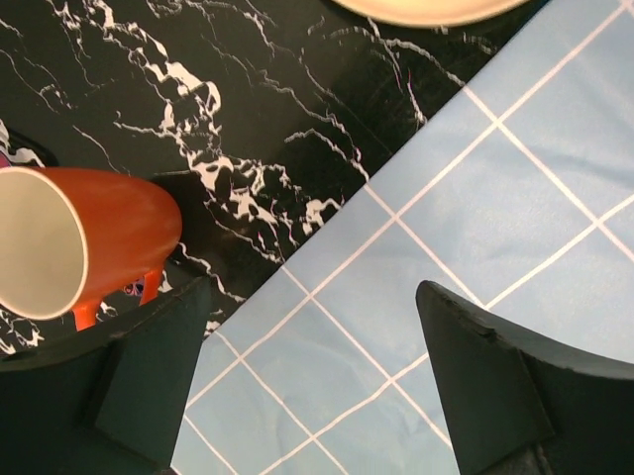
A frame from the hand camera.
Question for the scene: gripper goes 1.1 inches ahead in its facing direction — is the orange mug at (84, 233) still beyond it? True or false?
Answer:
True
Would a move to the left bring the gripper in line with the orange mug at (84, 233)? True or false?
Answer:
True
